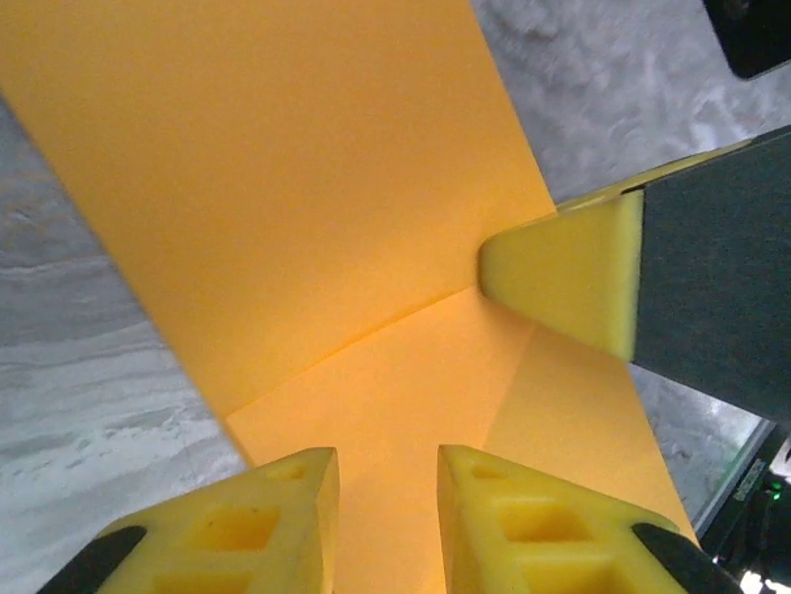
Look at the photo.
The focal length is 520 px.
Is the thin orange-yellow paper sheet @ <288, 146> to the gripper's left or to its right?
Answer: left
Advance the TCP 24 mm along its approach direction: would it remain short of the thin orange-yellow paper sheet @ <288, 146>? Yes or no?
Answer: yes
vertical distance from gripper axis to the thin orange-yellow paper sheet @ <288, 146> (end-effector frame) in millimeters? Just the number. Positive means down.
Answer: -49
